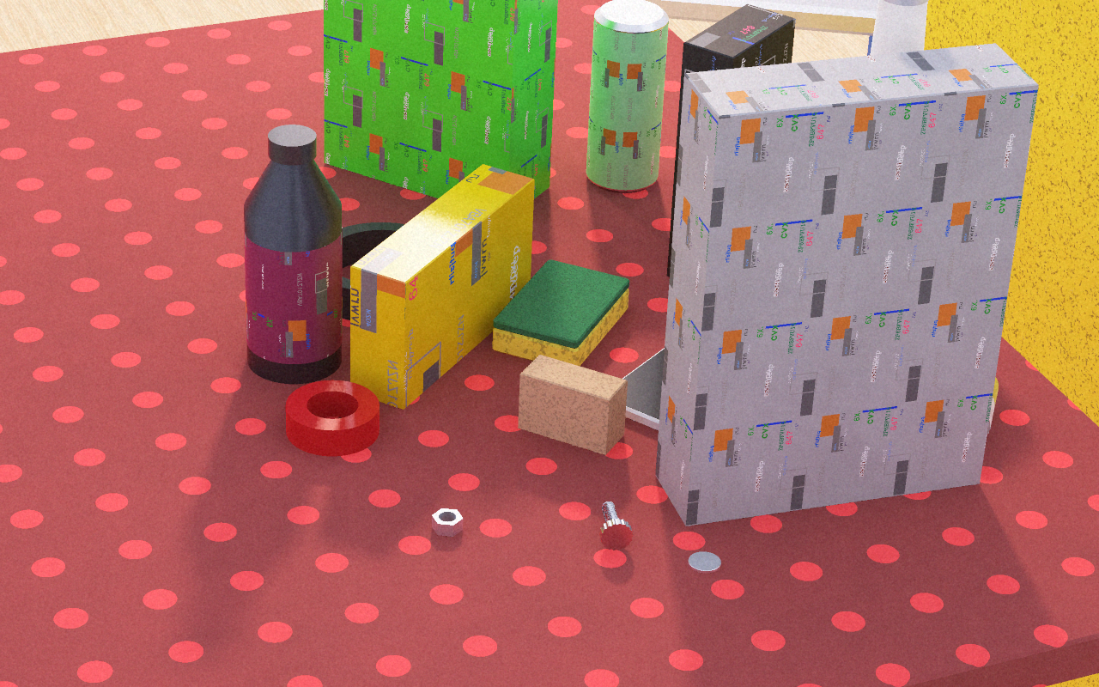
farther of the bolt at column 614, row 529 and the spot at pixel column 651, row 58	The spot at pixel column 651, row 58
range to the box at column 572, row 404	1.65 metres
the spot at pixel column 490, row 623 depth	1.50 metres
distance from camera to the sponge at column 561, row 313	1.75 metres
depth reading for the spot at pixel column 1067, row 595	1.55 metres
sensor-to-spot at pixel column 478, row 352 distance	1.75 metres
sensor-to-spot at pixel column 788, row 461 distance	1.59 metres
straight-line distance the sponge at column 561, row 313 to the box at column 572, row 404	0.12 metres
